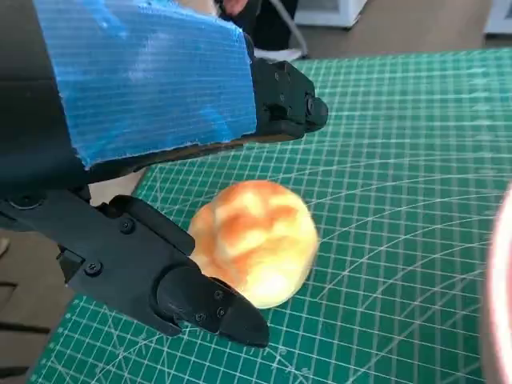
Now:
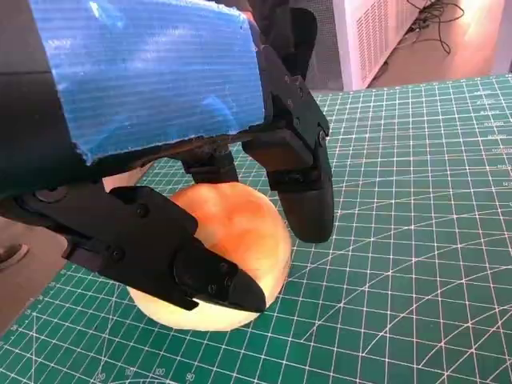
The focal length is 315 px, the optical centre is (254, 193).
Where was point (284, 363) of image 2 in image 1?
[304, 317]
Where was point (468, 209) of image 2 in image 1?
[450, 193]
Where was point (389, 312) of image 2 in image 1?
[381, 279]
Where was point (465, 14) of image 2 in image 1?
out of view
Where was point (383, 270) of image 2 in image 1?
[378, 246]
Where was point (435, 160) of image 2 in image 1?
[427, 143]
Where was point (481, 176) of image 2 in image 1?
[465, 162]
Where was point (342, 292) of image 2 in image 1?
[346, 263]
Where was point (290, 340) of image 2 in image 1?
[307, 300]
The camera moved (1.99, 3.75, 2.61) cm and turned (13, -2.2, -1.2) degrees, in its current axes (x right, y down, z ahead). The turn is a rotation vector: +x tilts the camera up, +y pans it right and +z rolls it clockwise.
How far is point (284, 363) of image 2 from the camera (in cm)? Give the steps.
In image 1: (304, 317)
Lens distortion: small
With the camera's turn undone = (304, 317) rotated by (-13, 2.2, 1.2) degrees = (320, 412)
Parallax in y = 412 - 363 = 49 px
Pixels from centre = 412 - 193 = 219 px
Depth = (focal length · move down - pixels from centre · move ahead) / parallax = (315 · 3.75 - 219 · 2.61) / 49 = (1181.25 - 571.59) / 49 = 609.66 / 49 = 12.4 cm
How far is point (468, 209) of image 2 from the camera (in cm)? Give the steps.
In image 1: (450, 193)
Lens distortion: small
With the camera's turn undone = (450, 193) rotated by (-13, 2.2, 1.2) degrees = (472, 271)
Parallax in y = 271 - 209 = 62 px
Pixels from centre = 271 - 193 = 78 px
Depth = (focal length · move down - pixels from centre · move ahead) / parallax = (315 · 3.75 - 78 · 2.61) / 62 = (1181.25 - 203.58) / 62 = 977.67 / 62 = 15.8 cm
